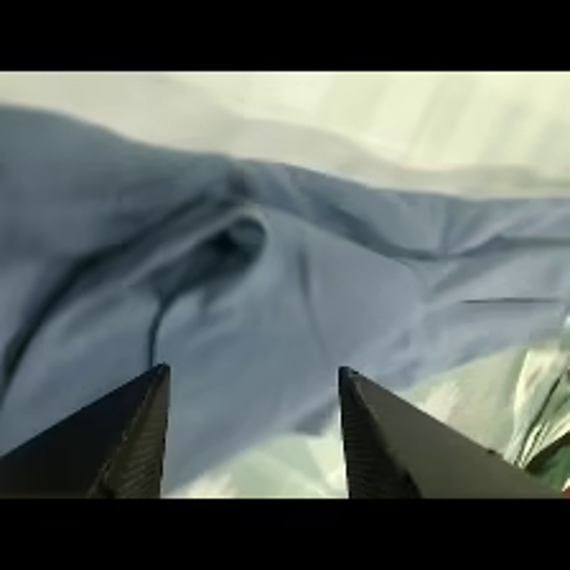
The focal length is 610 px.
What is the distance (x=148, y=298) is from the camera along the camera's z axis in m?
0.24

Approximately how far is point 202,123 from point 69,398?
115 mm

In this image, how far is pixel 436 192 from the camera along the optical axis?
1.154 ft

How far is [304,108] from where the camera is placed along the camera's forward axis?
0.24 m

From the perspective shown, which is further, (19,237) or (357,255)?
(357,255)

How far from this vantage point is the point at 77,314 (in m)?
0.22

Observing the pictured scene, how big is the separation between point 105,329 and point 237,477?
17.7cm

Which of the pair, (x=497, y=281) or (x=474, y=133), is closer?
(x=474, y=133)

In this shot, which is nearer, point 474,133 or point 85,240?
point 85,240

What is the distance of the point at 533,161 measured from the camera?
1.393ft

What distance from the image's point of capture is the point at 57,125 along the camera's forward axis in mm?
176

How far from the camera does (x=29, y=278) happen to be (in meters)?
0.20

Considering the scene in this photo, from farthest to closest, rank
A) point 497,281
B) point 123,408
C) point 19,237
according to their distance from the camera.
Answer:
point 497,281 → point 19,237 → point 123,408

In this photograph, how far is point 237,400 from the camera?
32.9cm

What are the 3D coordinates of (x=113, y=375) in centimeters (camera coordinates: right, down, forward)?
(-6.1, 3.2, 24.7)

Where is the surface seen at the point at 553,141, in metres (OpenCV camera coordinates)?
(0.202, -0.108, 0.429)

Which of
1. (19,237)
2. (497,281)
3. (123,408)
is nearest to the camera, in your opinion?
(123,408)

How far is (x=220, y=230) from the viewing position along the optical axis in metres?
0.24

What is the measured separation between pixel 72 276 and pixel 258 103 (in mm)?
92

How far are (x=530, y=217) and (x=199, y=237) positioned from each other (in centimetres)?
32.8

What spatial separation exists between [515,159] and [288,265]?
0.20 meters

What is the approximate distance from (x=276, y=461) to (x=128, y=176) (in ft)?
0.81

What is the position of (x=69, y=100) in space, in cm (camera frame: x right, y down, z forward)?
(-5.6, -5.6, 17.5)
